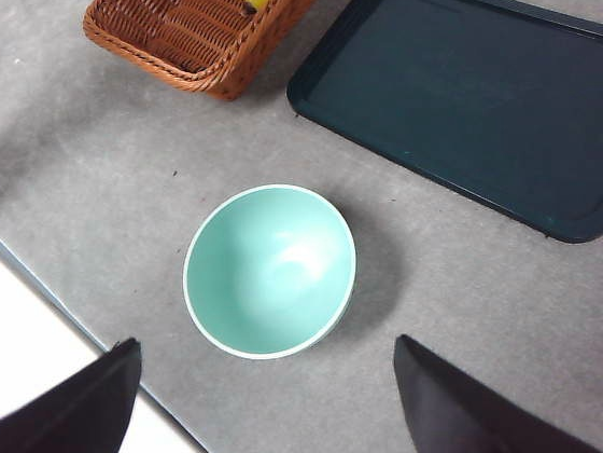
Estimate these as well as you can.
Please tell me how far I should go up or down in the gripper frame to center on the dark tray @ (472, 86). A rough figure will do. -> Move 4 centimeters up.
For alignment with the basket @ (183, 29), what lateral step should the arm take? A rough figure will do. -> My estimate is 8 centimeters left.
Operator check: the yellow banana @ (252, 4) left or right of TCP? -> I'm going with left.
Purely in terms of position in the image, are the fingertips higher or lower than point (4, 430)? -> In the image, the fingertips appear higher than point (4, 430).
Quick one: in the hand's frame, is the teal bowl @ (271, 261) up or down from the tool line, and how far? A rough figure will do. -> Move the gripper 8 centimeters down.
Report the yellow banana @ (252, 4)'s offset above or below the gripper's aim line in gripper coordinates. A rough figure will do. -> The gripper should go 11 centimeters up.
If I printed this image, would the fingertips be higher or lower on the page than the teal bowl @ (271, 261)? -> In the image, the fingertips appear lower than the teal bowl @ (271, 261).
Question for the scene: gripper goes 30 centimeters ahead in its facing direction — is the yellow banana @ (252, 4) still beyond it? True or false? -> True
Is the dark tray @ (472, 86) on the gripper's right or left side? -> Hmm, right.
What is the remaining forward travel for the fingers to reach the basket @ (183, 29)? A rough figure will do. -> 43 centimeters more.
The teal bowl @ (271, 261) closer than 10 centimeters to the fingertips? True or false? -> False
